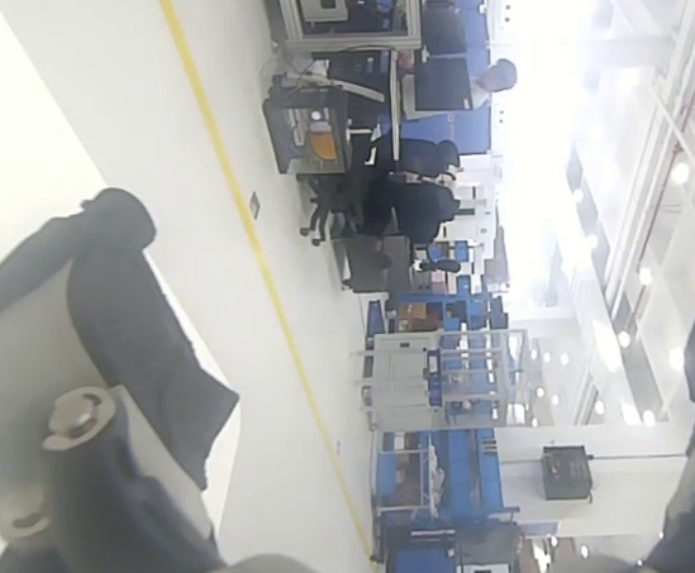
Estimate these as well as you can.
Compared with pixel (x=303, y=166), is pixel (x=199, y=191) farther from the camera? no
Pixel (x=558, y=28) — depth? roughly 18.8 feet
How much distance separates the camera from pixel (x=312, y=471)? roughly 12.9 feet
Which is nearest the camera out of pixel (x=537, y=41) and pixel (x=200, y=314)? pixel (x=200, y=314)
what is distance of pixel (x=619, y=223) to the camera roughly 21.0 feet
